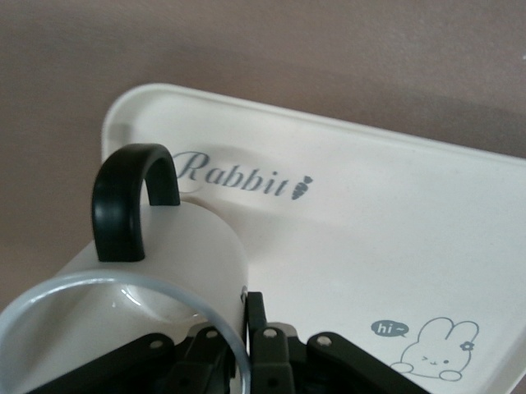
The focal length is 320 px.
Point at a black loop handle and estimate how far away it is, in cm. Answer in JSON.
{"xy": [132, 198], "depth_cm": 10.6}
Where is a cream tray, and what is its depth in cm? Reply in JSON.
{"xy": [370, 231], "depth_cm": 19.6}
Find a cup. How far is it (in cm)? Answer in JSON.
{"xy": [182, 247], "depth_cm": 13.7}
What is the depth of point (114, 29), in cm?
15.9
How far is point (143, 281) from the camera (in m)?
0.112
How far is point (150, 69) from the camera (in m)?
0.166
